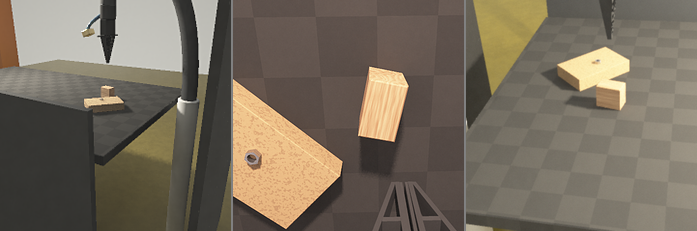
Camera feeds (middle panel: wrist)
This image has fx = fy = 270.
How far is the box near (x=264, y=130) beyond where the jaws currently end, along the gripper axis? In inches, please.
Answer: 5.0 in forward.
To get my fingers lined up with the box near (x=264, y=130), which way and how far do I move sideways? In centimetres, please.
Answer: 11.6 cm left or so.
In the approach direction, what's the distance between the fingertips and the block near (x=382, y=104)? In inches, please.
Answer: 4.2 in along the approach axis.
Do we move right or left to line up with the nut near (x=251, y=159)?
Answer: For the nut near (x=251, y=159), it's left.
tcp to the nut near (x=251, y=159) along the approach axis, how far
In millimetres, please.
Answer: Around 122 mm to go.
